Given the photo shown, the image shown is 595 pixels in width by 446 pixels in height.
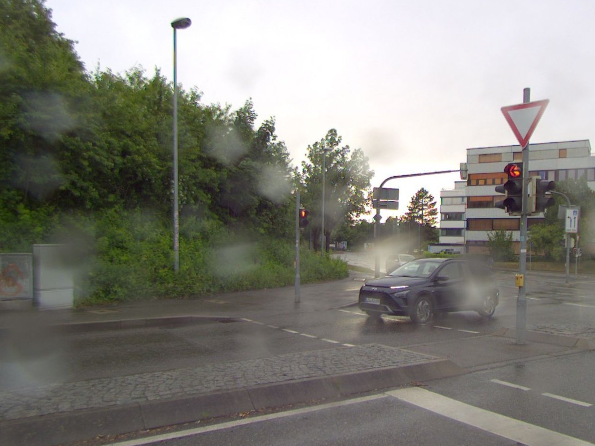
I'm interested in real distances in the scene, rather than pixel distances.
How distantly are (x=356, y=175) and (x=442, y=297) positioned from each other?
36233 millimetres

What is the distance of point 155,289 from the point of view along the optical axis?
14.5m

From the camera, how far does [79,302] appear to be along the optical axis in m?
12.4

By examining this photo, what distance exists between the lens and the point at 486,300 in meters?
12.7

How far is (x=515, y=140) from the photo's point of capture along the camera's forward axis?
8.02m

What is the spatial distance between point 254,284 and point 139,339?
517cm

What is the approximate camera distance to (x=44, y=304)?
38.2ft

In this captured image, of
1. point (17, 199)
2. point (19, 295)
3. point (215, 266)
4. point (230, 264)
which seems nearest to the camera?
point (19, 295)

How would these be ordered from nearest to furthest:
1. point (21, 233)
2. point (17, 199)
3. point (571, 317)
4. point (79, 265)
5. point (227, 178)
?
point (571, 317)
point (79, 265)
point (21, 233)
point (17, 199)
point (227, 178)

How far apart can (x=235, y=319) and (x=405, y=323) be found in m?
3.88

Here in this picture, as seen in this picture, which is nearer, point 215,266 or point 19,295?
point 19,295

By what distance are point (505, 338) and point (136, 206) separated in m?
15.1

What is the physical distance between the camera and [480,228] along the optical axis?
232 ft

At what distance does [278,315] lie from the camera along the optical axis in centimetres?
1159

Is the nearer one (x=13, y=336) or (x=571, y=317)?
(x=13, y=336)

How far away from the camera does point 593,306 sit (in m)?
9.74

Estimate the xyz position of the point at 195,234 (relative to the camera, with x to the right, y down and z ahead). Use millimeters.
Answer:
(-3938, 447, 19553)

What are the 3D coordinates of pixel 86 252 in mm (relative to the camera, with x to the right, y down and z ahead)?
(-5973, 826, 14599)

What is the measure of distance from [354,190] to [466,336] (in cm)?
3958

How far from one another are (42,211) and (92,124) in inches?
118

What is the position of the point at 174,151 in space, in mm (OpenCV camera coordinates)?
(-4611, -2548, 19259)

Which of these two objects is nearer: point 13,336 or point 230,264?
point 13,336

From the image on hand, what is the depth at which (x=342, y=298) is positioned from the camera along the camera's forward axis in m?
14.9
